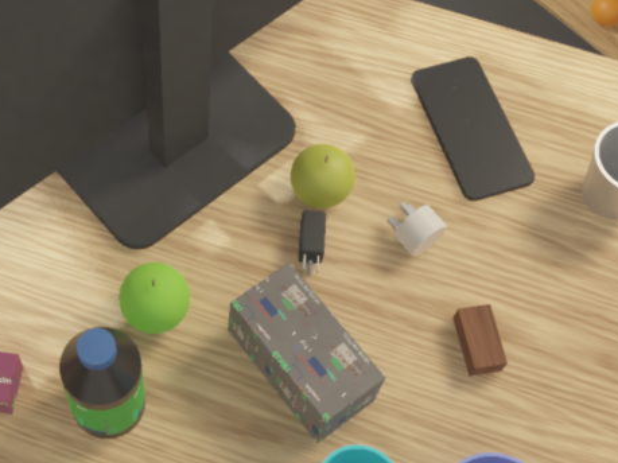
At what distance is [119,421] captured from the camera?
37.14 inches

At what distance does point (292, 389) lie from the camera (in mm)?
965

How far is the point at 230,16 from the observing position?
1.016 metres

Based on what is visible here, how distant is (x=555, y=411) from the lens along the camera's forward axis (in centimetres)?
103.5

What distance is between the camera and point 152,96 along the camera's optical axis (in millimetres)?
993

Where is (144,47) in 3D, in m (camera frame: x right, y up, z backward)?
(-0.138, 0.155, -0.936)

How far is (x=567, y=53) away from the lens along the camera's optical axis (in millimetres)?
1207

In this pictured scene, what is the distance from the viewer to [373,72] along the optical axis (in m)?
1.174

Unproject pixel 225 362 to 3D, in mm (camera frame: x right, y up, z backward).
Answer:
(-76, -120, -1023)

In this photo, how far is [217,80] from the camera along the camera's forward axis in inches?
44.92

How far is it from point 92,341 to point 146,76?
0.249 metres

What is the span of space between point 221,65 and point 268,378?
0.337m

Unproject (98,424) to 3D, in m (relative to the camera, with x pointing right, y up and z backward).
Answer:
(-0.177, -0.163, -0.940)

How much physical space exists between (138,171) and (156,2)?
0.265m

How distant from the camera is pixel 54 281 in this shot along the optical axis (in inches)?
40.96
